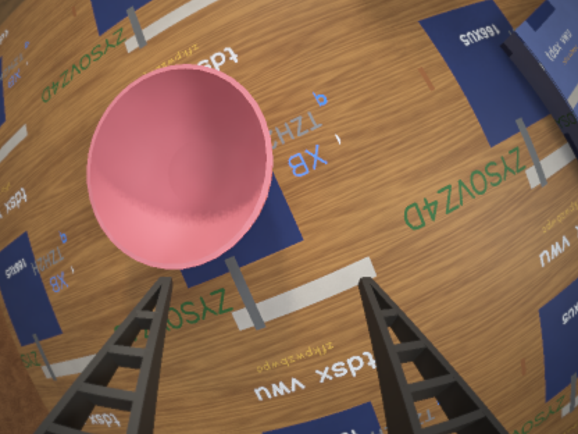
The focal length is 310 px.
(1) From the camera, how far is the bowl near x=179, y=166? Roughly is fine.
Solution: The z-distance from the camera to the bowl near x=179, y=166 is 0.21 metres.
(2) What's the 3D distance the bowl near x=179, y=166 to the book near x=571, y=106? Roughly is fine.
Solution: Going straight from the bowl near x=179, y=166 to the book near x=571, y=106 covers 0.31 metres.
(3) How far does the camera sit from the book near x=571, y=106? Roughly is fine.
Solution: The range from the camera to the book near x=571, y=106 is 0.16 metres.
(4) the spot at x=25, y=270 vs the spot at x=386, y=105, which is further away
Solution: Of the spot at x=25, y=270 and the spot at x=386, y=105, the one farther from the camera is the spot at x=25, y=270.
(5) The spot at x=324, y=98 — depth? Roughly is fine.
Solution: The distance between the lens and the spot at x=324, y=98 is 0.20 metres.
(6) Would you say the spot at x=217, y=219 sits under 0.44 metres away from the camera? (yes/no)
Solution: Yes.
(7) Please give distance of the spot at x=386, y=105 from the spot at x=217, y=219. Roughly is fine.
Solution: The 3D distance between the spot at x=386, y=105 and the spot at x=217, y=219 comes to 0.14 metres.
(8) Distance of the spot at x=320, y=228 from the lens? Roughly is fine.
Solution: The spot at x=320, y=228 is at a depth of 0.21 metres.
